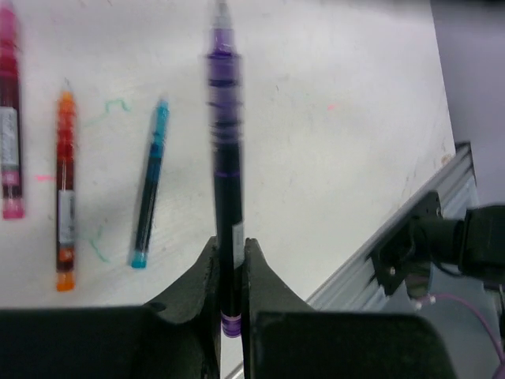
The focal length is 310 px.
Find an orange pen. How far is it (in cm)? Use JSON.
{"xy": [65, 195], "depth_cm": 17.5}
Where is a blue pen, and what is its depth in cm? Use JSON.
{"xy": [139, 262], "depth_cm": 20.4}
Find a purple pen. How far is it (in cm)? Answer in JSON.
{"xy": [225, 104], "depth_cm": 7.8}
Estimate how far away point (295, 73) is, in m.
0.307
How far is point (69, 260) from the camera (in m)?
0.177
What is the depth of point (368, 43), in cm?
39.3
